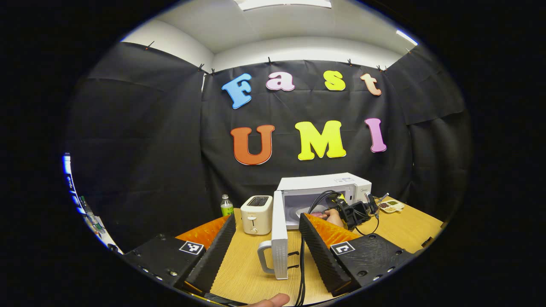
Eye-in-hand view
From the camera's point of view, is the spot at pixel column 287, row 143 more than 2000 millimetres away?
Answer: no
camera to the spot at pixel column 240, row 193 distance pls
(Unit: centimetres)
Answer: Around 97.1 centimetres.
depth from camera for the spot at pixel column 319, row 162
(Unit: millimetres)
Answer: Somewhere near 925 millimetres.
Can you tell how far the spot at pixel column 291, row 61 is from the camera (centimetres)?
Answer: Estimated at 96.2 centimetres.
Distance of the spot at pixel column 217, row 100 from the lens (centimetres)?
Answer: About 99.9 centimetres.
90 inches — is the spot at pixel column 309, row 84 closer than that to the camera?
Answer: yes
